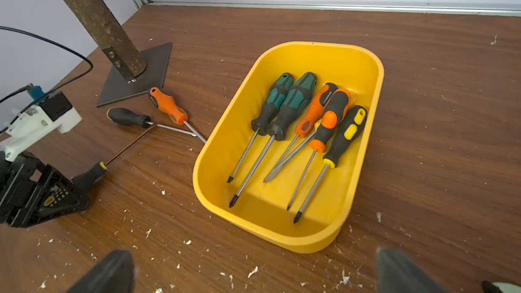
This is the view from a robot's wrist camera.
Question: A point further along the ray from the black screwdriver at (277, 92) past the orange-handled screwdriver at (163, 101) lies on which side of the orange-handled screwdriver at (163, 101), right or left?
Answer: left

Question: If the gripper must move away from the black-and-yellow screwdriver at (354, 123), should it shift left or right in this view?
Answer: left

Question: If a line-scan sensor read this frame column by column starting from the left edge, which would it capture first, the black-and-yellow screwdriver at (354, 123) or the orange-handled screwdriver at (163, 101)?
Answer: the orange-handled screwdriver

